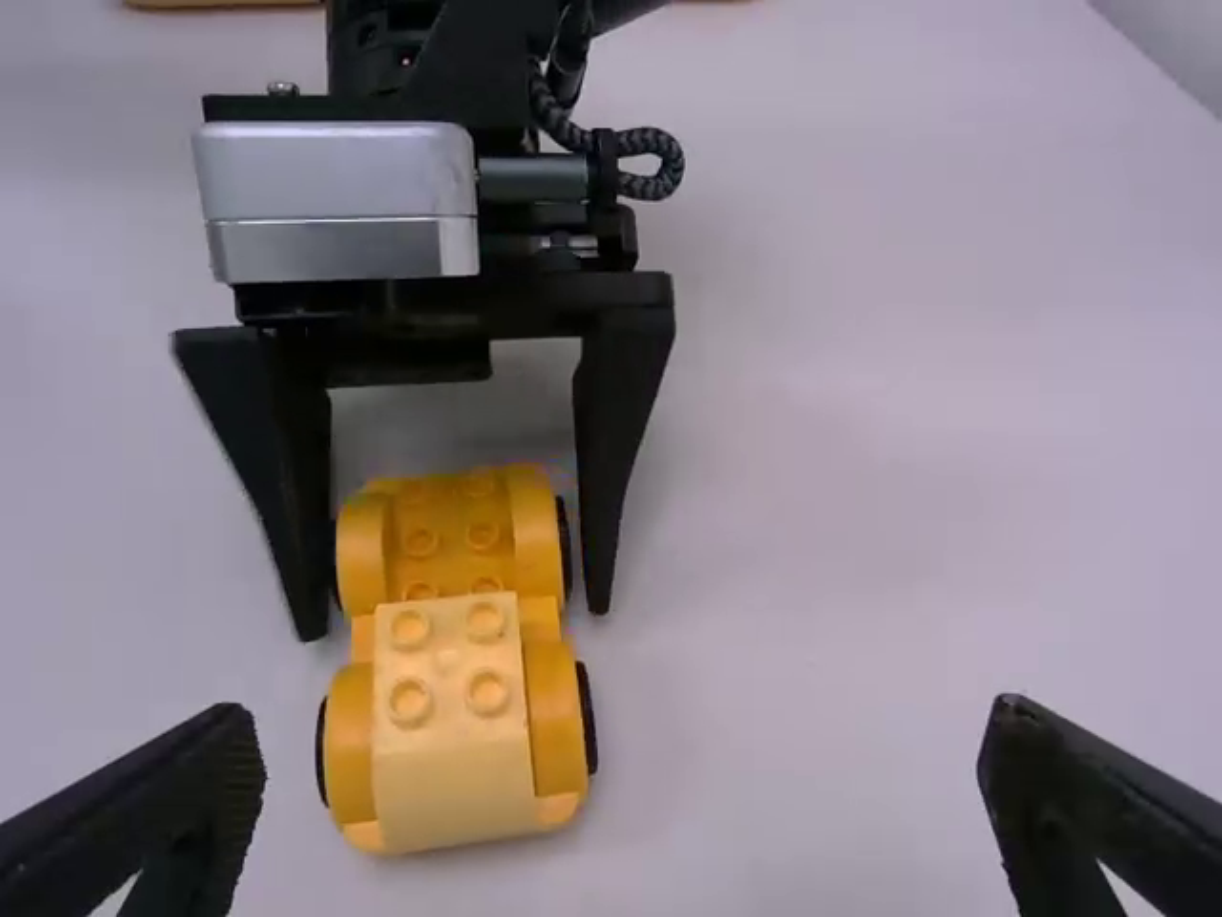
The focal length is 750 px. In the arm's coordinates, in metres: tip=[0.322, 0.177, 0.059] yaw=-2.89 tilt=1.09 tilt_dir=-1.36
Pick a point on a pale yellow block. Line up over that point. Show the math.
Pale yellow block: pixel (451, 734)
Spot straight below the gripper: (589, 868)
Offset right in the image ≈ -0.030 m
Offset up in the image ≈ 0.020 m
Image right, in the arm's axes = (cos(yaw), sin(yaw)) = (cos(-2.89), sin(-2.89)) = (-0.969, -0.249)
Image up, in the arm's axes = (-sin(yaw), cos(yaw)) = (0.249, -0.969)
Move = offset right × image right + offset up × image up = -0.030 × (-0.969, -0.249) + 0.020 × (0.249, -0.969) = (0.034, -0.012) m
New position = tip + move = (0.322, 0.177) + (0.034, -0.012) = (0.356, 0.165) m
Distance to move = √(0.034² + (-0.012)²) = 0.036 m
Lined up before moving (within 0.02 m)? 0.036 ≥ 0.02, so no
